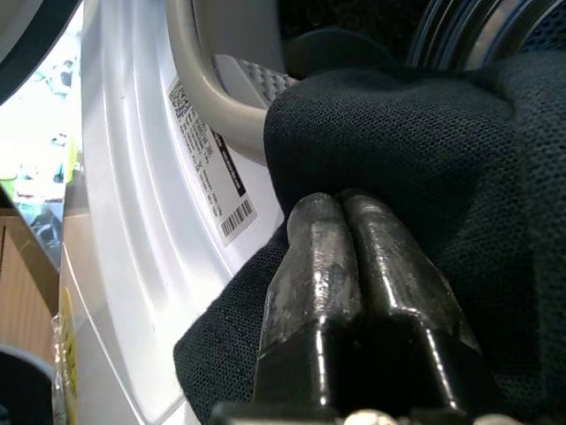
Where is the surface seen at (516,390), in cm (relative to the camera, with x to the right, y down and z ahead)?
(4.5, 3.5, 6.8)

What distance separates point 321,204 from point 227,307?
0.04m

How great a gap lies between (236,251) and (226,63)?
103 mm

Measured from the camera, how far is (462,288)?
0.07 m

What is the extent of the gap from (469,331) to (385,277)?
0.02 m

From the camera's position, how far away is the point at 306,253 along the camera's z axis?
6.5 centimetres

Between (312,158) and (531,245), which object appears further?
(312,158)

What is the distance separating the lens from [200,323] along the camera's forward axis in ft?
0.34

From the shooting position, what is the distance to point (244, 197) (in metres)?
0.15

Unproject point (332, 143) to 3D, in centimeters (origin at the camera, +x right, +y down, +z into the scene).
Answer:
(1.3, -1.8, 9.6)

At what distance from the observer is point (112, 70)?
0.21 m

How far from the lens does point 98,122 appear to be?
20.8 cm

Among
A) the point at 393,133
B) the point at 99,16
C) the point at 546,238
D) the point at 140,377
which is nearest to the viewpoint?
the point at 546,238

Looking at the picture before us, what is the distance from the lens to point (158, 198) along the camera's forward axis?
0.579 feet

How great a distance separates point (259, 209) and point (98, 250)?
0.292 feet

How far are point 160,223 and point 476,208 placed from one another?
140mm

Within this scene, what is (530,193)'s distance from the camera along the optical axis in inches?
2.51

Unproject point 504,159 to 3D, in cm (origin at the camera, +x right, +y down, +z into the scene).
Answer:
(4.2, -1.0, 6.8)

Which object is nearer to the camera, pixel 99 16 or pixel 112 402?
pixel 112 402

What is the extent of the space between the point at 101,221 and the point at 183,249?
0.05 metres

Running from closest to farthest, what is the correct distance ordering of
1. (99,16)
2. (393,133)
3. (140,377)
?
(393,133) → (140,377) → (99,16)

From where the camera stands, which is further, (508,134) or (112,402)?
(112,402)

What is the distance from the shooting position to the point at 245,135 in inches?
5.45
